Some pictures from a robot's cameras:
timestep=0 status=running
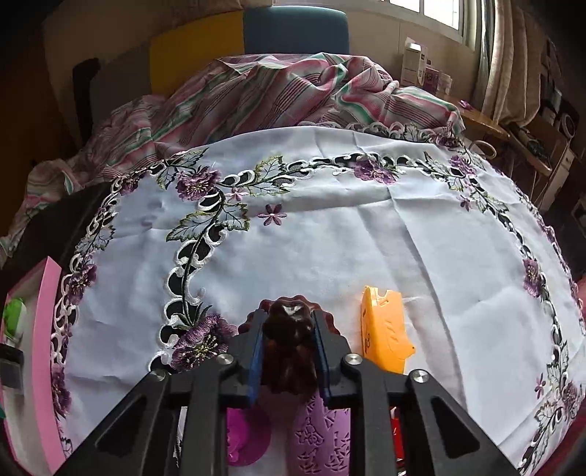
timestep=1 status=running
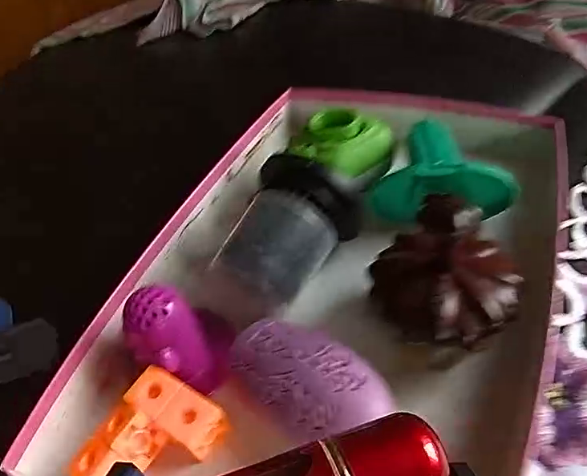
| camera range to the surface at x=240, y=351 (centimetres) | 19.2 |
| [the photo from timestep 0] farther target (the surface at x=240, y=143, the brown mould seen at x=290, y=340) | surface at x=240, y=143 |
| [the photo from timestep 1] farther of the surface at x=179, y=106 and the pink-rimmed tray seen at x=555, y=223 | surface at x=179, y=106 |
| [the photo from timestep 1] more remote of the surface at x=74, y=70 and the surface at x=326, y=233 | surface at x=74, y=70 |
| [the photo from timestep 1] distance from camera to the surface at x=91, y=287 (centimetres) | 28.8 |
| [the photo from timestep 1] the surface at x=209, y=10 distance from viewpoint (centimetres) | 60.4 |
